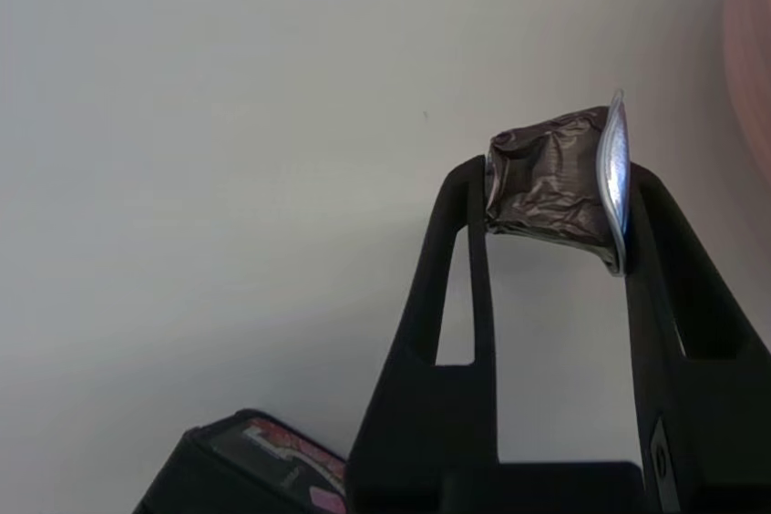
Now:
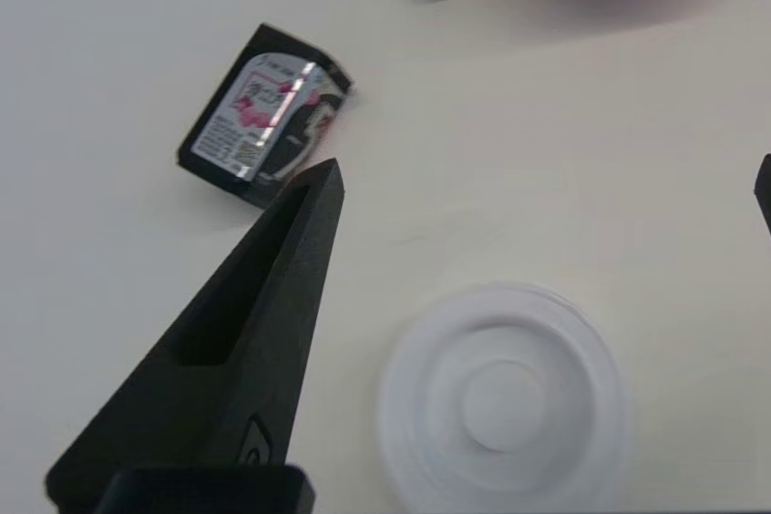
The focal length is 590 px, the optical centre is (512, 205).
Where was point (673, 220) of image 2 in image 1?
out of view
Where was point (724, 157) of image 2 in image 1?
out of view
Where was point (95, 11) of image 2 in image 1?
out of view
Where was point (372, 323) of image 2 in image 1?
out of view
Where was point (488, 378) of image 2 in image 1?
out of view
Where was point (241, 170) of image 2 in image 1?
out of view
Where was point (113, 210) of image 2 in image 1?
out of view
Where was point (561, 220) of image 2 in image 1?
out of view
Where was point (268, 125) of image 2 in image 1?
out of view
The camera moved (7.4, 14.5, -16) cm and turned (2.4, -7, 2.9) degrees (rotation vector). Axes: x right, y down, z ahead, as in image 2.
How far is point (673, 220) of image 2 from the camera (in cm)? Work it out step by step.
Same point in image 1: out of view, so can't triangulate
Depth by eye ≈ 29.0 cm
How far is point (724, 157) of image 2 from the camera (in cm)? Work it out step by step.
Same point in image 1: out of view, so can't triangulate
Depth by eye ≈ 29.6 cm
